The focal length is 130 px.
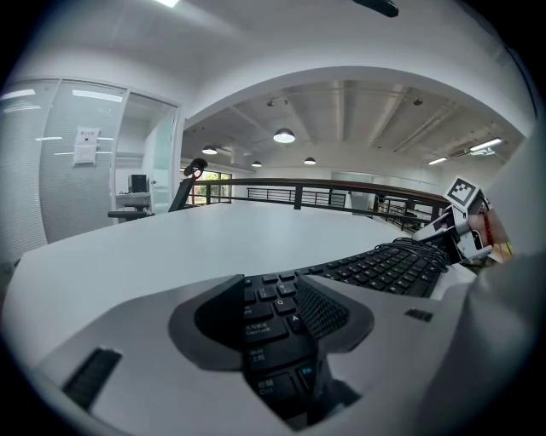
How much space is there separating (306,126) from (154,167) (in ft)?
15.87

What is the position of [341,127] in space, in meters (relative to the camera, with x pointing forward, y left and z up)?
(3.863, -2.561, 3.254)

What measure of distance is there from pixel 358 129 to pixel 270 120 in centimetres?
330.9

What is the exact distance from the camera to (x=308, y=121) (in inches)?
150.23

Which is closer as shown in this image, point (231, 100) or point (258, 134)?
point (231, 100)

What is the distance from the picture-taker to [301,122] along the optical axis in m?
3.82

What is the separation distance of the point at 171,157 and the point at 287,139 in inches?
94.19

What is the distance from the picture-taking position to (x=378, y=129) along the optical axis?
3.25 metres

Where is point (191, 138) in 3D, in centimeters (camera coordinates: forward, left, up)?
(403.4, 306.4, 295.8)

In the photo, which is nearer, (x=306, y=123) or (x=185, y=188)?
(x=185, y=188)

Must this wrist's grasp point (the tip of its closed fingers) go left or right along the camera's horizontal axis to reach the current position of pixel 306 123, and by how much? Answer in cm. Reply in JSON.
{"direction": "right", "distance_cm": 124.2}

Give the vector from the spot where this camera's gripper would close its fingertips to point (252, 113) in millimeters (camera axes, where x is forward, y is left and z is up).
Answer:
(3221, 586, 3182)

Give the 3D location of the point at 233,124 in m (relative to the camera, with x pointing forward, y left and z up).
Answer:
(3.812, 1.324, 3.134)

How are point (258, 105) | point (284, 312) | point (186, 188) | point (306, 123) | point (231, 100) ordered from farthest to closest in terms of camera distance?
point (306, 123), point (258, 105), point (231, 100), point (186, 188), point (284, 312)

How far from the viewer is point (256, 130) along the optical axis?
4.33 metres

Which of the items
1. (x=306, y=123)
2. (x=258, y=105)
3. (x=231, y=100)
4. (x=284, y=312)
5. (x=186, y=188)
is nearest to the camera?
(x=284, y=312)

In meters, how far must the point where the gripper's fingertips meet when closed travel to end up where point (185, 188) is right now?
1.01

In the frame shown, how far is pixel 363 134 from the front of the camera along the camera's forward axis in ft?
13.44

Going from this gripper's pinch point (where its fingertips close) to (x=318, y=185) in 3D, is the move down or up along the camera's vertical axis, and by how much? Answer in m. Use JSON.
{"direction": "up", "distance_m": 0.286}

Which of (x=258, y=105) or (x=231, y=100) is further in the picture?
(x=258, y=105)

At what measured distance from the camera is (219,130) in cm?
409.1

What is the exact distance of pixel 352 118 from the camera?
10.822 ft

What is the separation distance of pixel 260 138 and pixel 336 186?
5158mm

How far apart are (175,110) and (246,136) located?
11.868ft

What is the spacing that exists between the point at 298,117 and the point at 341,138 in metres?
2.46

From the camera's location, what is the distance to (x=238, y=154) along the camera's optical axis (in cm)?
482.0

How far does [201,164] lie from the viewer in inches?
37.96
